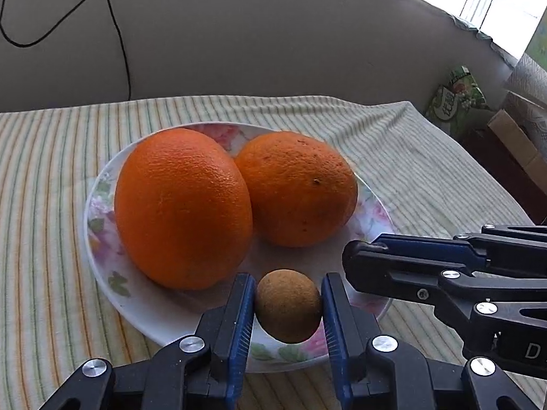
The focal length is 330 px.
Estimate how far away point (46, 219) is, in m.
0.163
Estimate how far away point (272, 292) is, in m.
0.110
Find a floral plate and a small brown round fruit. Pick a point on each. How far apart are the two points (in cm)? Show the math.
Floral plate: at (104, 239), depth ≈ 13.7 cm
Small brown round fruit: at (288, 313), depth ≈ 10.6 cm
Difference in the image plane ≈ 8.9 cm
Depth difference = 13.7 − 10.6 = 3.1 cm
Straight-line distance = √(difference in the image plane² + depth difference²) = √(8.9² + 3.1²) = 9.4 cm
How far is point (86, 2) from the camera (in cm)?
32.7
